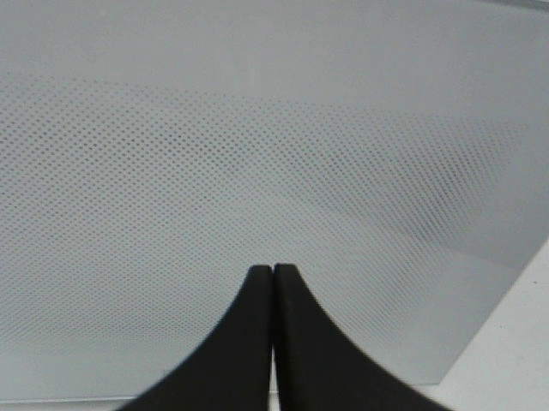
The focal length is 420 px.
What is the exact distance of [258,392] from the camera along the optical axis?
0.06 metres

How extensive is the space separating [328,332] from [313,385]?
20mm

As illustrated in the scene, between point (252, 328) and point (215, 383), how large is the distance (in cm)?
1.9

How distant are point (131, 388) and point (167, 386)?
25.0 cm

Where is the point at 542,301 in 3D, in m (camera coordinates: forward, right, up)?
(0.354, 0.224, -0.096)

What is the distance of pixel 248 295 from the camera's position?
0.320ft

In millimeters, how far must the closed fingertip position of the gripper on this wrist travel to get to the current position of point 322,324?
37

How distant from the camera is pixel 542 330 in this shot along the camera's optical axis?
335mm

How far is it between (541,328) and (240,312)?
0.34 metres

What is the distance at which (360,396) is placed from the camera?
0.06 m

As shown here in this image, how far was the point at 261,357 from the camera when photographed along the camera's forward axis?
0.07m

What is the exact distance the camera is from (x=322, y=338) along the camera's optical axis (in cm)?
8.0

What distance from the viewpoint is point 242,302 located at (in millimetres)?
94

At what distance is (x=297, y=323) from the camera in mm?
86

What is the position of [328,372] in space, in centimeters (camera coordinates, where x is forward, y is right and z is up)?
(6.8, 0.9, -3.0)

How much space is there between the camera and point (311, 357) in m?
0.07

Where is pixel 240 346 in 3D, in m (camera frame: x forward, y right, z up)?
(0.077, -0.006, -0.029)

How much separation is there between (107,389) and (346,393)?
0.26 metres

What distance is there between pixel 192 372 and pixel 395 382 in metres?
0.03
